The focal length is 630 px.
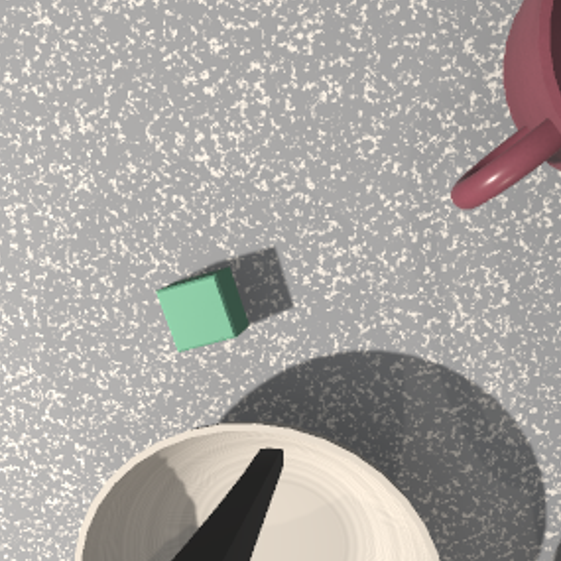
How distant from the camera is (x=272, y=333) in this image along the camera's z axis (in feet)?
0.920

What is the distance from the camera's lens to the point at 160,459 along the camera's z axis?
0.895 feet

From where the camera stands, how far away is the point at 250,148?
0.267 m

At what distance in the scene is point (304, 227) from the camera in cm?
26.8

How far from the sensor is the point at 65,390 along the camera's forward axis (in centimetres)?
30.7

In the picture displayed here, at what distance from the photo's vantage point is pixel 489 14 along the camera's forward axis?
0.238 m

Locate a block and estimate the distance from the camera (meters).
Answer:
[203,310], 0.263 meters

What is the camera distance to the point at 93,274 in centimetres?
29.3
